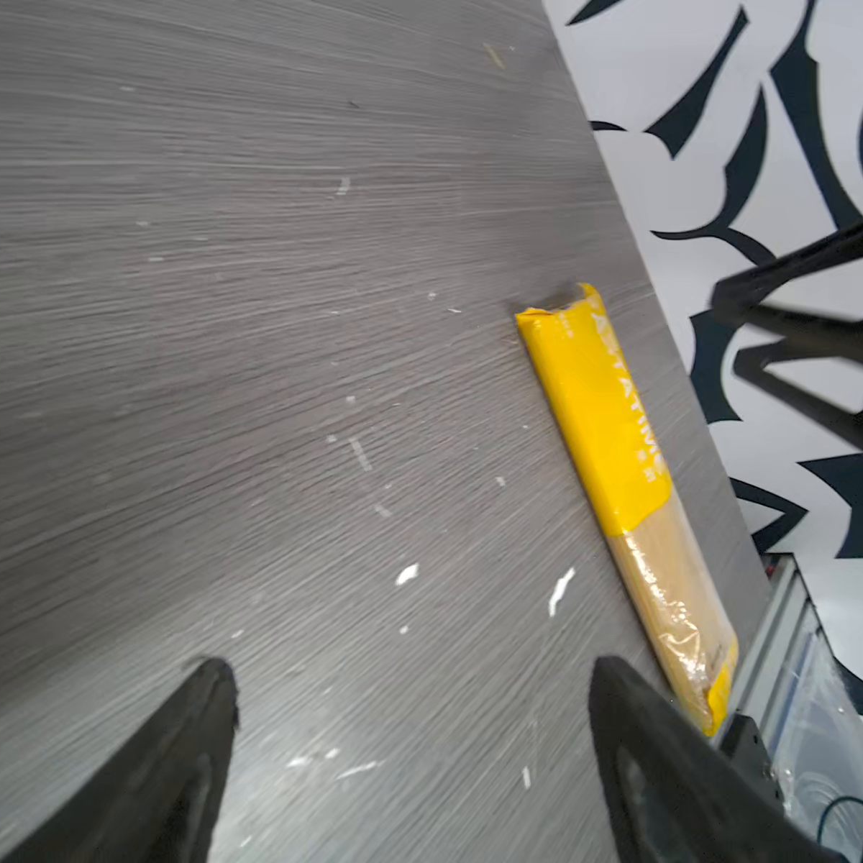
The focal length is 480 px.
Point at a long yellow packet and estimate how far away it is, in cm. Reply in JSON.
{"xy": [572, 339], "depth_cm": 31.9}
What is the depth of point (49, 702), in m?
0.143
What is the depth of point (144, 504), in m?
0.170
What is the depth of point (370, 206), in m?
0.269
